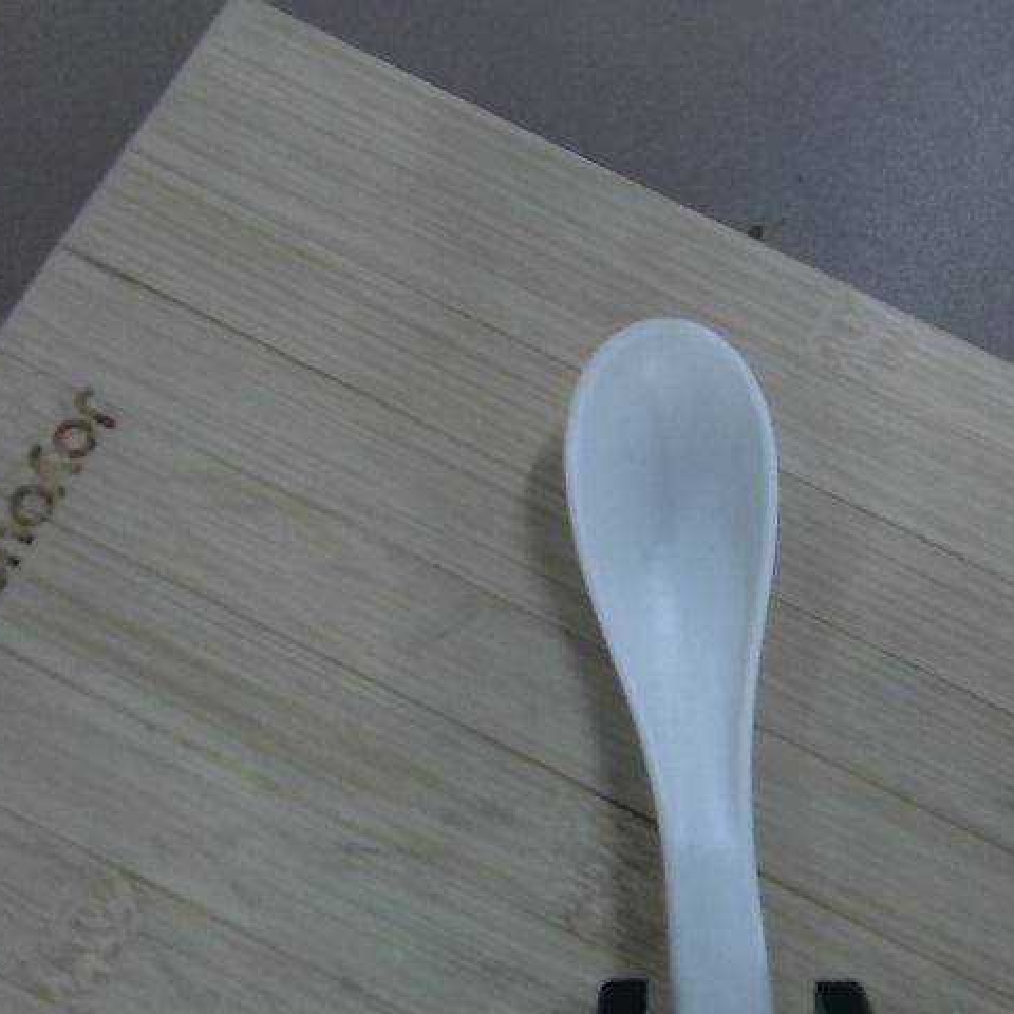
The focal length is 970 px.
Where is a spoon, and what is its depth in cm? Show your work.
Pixel: (672, 459)
Opposite edges: (670, 320), (670, 968)
Span in pixels = 968 - 320 = 648 px
Actual span ~ 10.5 cm
Depth = focal length * actual span / span in pixels = 970 * 10.5 / 648 = 15.7 cm
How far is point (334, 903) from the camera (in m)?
0.164
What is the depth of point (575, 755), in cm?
17.2
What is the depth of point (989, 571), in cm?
18.6
